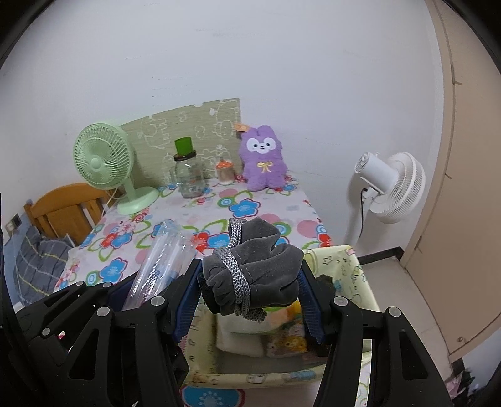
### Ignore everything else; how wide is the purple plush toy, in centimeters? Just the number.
12.0

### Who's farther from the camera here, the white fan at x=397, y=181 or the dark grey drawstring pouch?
white fan

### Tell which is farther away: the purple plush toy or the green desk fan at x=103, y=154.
purple plush toy

